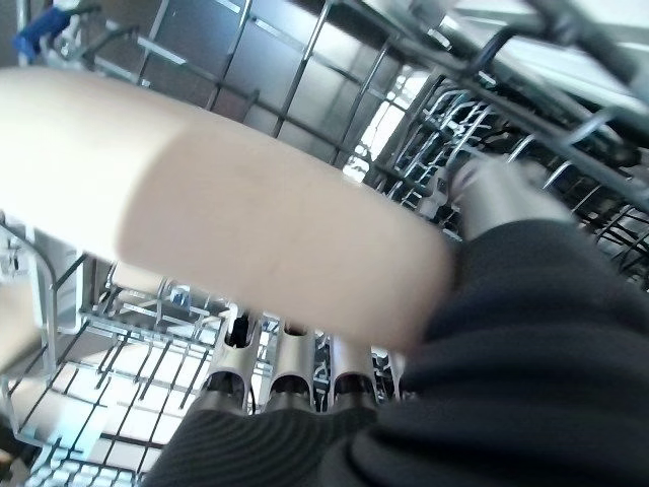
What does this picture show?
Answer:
A close-up view of wire racks that look like those of a dishwasher, with a robotic hand with dark ribbed parts and metallic fingers in front and a blurry pale beige object across the view.
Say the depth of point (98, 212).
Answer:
6.7 cm
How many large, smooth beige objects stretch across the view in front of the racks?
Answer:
One
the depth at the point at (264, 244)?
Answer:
7.4 cm
